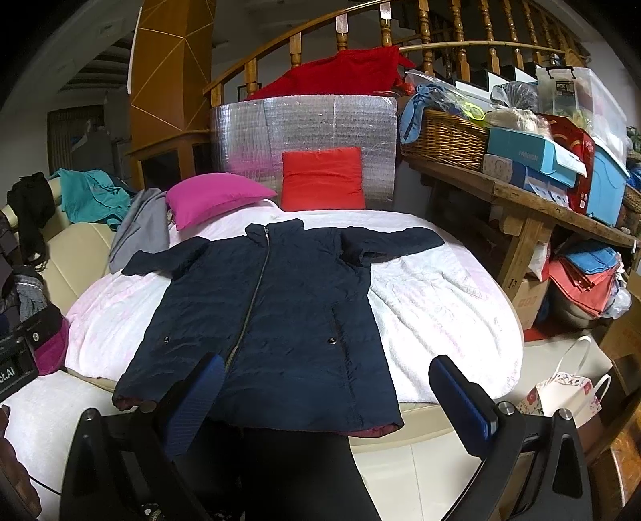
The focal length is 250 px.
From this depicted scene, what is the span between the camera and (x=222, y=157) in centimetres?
118.3

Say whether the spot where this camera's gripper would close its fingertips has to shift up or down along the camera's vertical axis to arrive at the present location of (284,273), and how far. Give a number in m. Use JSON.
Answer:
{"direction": "up", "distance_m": 0.058}

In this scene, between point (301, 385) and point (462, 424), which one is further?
point (301, 385)

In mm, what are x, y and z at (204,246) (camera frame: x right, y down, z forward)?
(-343, -102, 639)

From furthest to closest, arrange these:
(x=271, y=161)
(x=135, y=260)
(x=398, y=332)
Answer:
(x=271, y=161)
(x=135, y=260)
(x=398, y=332)

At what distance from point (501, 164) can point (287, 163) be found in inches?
39.14

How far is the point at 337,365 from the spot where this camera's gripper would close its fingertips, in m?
0.229

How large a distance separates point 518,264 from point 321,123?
1.116 metres

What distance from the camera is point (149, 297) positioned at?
51.5cm

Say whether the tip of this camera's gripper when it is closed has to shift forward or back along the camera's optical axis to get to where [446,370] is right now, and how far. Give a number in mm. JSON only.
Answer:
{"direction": "back", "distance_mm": 39}

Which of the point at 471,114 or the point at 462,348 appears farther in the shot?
the point at 471,114

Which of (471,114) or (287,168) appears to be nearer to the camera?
(471,114)

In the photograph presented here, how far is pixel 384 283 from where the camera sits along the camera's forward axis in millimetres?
541

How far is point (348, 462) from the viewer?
0.780ft

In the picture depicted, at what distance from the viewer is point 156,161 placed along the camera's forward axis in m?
0.993

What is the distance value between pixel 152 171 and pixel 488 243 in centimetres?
175.4

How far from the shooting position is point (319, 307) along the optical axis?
45.1cm

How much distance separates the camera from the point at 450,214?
4.020ft

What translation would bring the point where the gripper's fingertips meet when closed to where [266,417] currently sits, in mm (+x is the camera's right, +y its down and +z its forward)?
(-68, 119, 119)

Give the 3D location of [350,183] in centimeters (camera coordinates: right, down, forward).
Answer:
(12.5, -48.0, 112.5)

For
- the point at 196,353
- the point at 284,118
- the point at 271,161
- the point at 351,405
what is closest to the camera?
the point at 351,405

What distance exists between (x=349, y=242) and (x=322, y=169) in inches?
28.53

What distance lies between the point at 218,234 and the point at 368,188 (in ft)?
2.753

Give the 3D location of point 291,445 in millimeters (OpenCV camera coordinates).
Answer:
(-40, 194, 246)

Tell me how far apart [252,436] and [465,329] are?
0.412 m

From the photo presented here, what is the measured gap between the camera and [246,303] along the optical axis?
470 mm

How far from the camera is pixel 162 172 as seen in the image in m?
1.041
